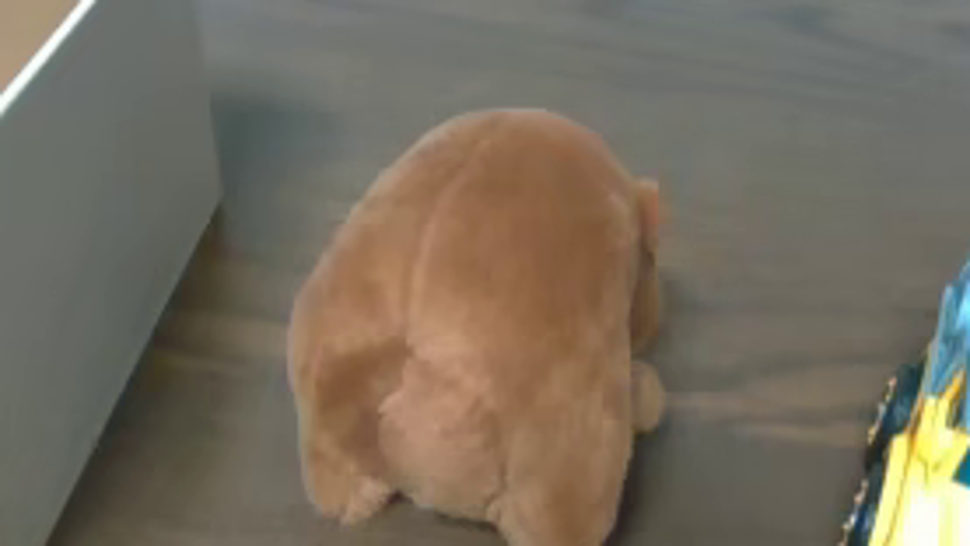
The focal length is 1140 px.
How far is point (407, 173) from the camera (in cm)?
26.2
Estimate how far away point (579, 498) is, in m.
0.26
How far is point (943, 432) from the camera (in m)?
0.25
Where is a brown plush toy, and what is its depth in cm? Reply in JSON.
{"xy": [481, 299], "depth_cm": 24.3}
